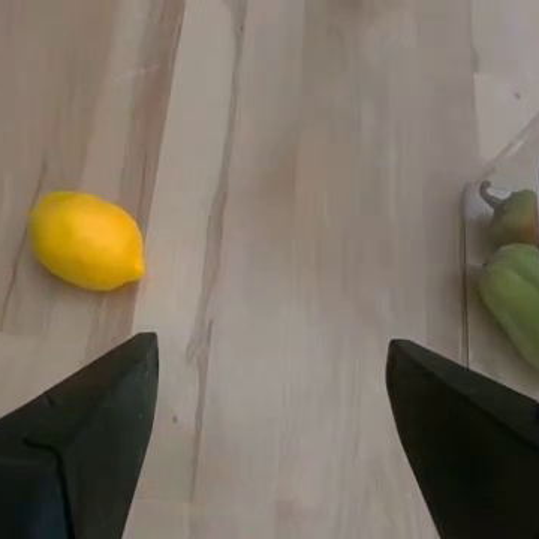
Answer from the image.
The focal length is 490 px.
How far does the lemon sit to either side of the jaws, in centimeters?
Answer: 8.7 cm to the left
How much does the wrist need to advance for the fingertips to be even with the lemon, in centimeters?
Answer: 14.8 cm
